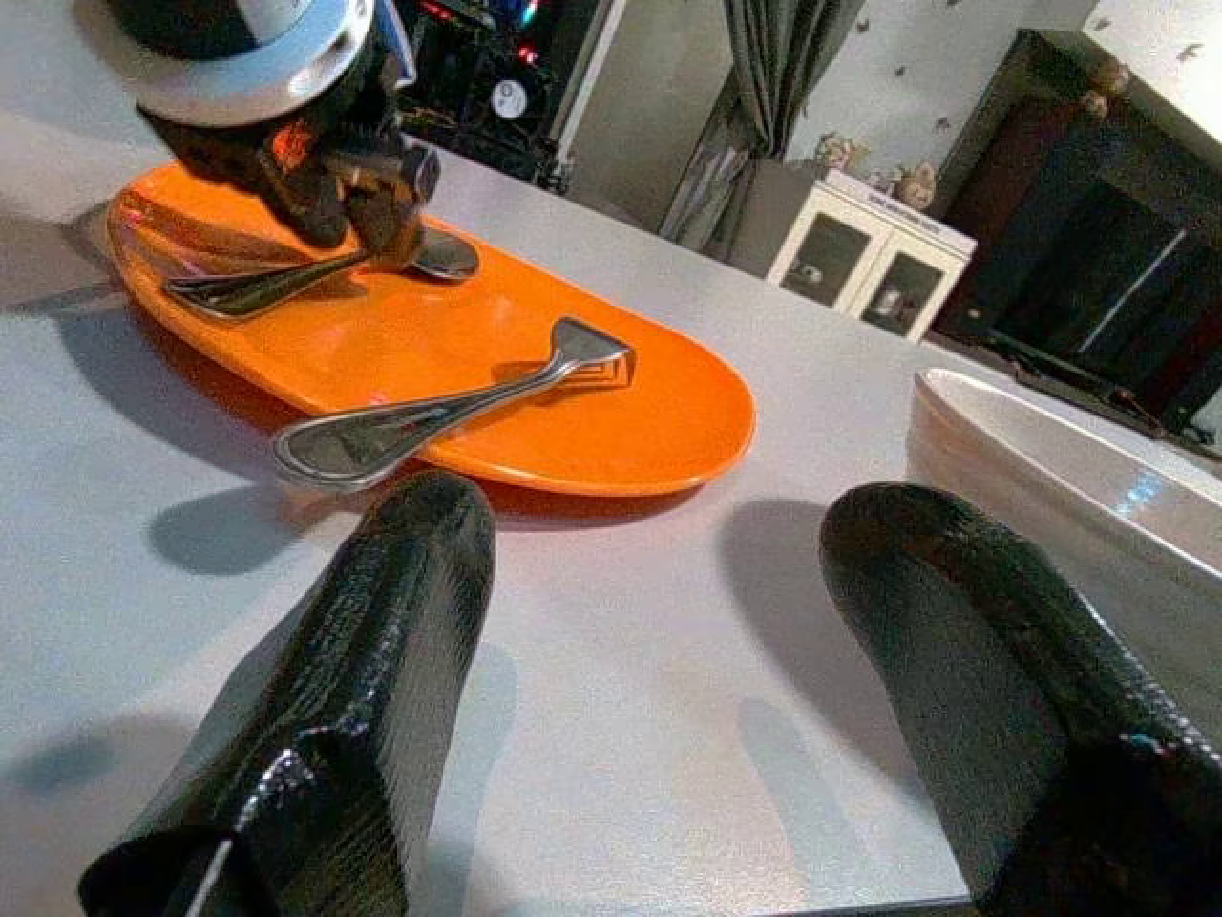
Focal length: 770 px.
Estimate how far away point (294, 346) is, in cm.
21.6
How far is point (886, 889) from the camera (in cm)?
13.4
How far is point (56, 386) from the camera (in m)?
0.163
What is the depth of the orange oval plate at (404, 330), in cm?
22.5
